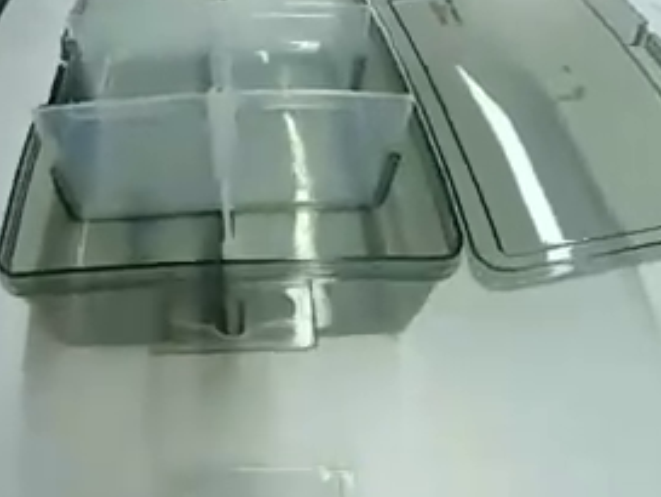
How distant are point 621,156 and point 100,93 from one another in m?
0.191

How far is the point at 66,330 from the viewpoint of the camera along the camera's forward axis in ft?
0.437

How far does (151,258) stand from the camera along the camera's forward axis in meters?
0.163

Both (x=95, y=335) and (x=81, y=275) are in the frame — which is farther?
(x=95, y=335)

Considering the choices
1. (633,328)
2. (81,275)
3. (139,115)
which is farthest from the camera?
(633,328)

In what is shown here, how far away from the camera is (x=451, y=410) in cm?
15.1

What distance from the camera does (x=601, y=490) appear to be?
142 mm

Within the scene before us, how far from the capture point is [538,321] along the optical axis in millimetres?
175

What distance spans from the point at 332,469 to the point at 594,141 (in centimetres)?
13.6

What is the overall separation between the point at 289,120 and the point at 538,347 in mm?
113

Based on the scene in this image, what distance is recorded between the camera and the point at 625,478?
0.477ft

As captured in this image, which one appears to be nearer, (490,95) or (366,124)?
(366,124)

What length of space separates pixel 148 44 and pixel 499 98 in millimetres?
160

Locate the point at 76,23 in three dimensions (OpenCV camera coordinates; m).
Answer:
(-0.086, -0.084, 0.154)

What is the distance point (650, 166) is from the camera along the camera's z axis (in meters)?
0.149

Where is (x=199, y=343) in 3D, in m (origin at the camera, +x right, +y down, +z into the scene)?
(-0.039, 0.029, 0.149)

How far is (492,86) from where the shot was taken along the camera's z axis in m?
0.177

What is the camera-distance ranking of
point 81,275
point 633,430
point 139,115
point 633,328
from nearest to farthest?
point 81,275 < point 139,115 < point 633,430 < point 633,328

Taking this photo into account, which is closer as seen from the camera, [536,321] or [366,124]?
[366,124]

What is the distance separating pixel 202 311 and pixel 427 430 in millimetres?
76

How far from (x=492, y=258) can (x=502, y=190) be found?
0.026 meters

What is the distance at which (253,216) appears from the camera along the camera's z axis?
0.584 ft

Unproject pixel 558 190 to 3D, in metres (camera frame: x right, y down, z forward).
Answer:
(0.072, -0.019, 0.149)
